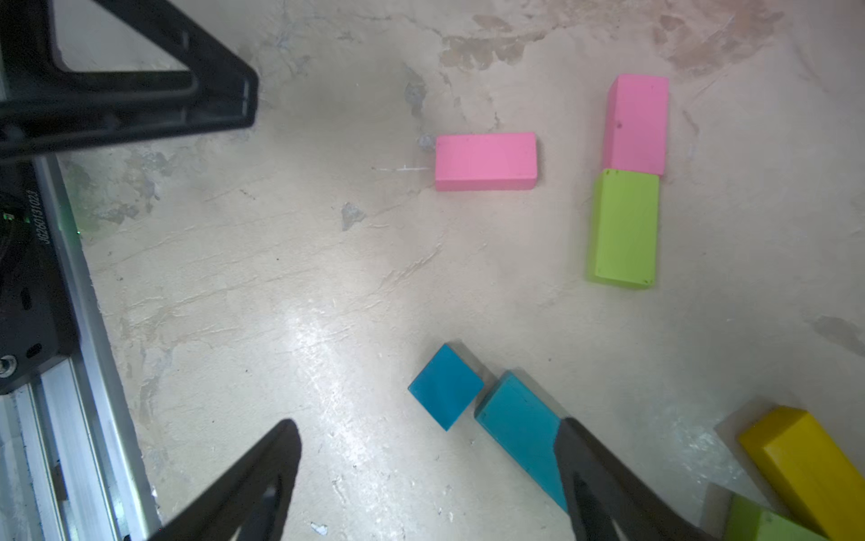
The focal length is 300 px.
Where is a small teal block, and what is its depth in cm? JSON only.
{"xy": [518, 419], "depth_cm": 15.6}
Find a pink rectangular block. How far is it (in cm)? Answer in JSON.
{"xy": [491, 160], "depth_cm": 18.3}
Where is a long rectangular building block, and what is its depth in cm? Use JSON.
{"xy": [623, 243], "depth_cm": 16.6}
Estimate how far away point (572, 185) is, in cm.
19.1
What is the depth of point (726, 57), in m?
0.198
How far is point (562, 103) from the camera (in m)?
0.202
